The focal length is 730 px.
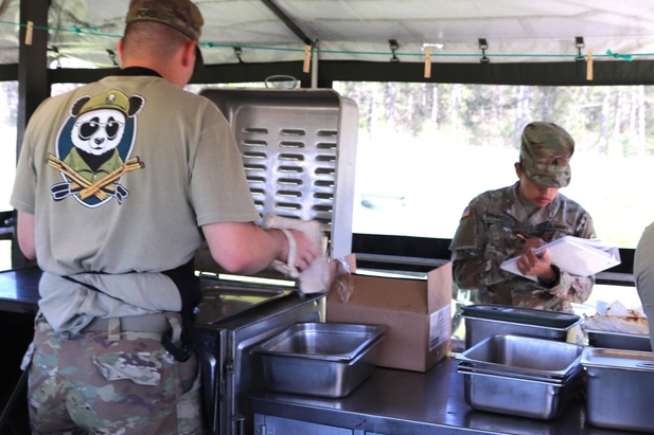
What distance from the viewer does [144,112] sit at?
1970 mm

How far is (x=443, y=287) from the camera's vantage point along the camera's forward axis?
2559mm

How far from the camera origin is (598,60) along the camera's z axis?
3.88 metres

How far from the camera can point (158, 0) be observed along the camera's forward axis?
2.06 m

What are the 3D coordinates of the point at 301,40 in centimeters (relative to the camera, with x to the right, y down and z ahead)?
(-15, -105, 437)

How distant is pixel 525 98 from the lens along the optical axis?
4.21 m

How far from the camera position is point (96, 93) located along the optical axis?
81.1 inches

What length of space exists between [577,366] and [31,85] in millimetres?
3111

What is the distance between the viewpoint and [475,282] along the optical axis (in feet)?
11.2

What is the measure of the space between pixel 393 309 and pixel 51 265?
1.03 metres

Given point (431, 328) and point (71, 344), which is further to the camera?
point (431, 328)

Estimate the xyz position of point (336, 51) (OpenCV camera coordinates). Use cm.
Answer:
(6, -101, 442)

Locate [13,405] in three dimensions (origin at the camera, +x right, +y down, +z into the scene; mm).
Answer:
(-987, 595, 2436)

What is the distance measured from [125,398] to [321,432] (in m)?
0.55

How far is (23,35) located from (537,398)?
10.3ft

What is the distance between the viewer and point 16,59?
5.05 meters

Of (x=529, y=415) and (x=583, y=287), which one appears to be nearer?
(x=529, y=415)

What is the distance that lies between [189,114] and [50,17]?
2682mm

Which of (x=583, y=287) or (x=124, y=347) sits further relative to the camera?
(x=583, y=287)

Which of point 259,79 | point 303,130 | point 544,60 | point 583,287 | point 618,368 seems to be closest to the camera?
point 618,368

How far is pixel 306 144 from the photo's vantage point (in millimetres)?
2781

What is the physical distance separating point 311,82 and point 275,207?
1.93 metres

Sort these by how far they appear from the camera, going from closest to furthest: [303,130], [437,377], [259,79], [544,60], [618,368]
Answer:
[618,368]
[437,377]
[303,130]
[544,60]
[259,79]
